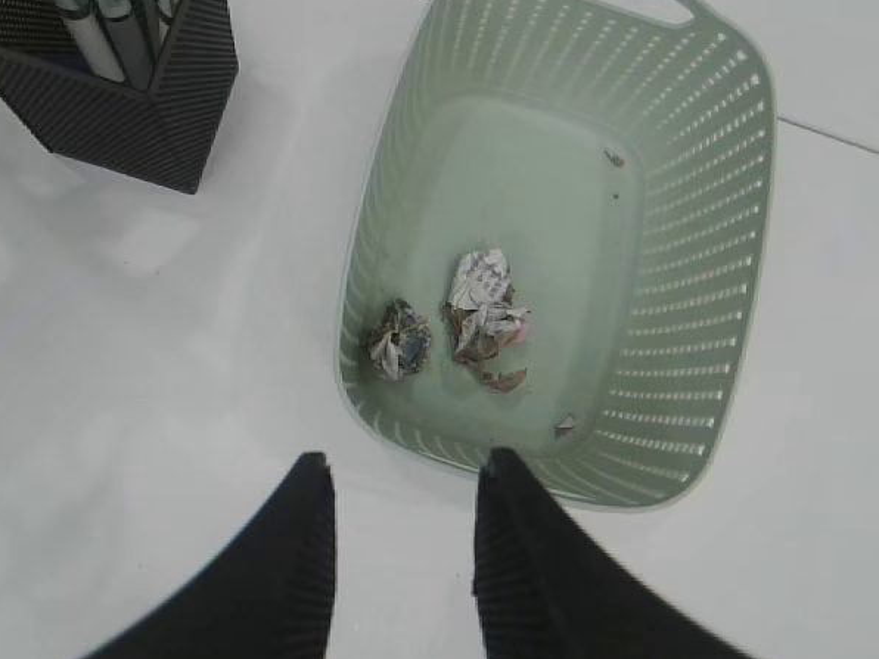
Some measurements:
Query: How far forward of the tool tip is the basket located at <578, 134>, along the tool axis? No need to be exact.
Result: 0.29 m
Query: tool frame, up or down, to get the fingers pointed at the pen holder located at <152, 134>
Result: Up
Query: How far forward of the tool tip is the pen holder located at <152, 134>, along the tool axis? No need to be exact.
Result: 0.19 m
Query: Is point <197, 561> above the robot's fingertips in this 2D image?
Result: No
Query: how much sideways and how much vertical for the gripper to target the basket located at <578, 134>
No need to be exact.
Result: Right: 0.10 m and up: 0.00 m
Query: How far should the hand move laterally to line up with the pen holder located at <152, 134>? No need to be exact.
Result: Left: 0.09 m
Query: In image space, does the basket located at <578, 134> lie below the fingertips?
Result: No
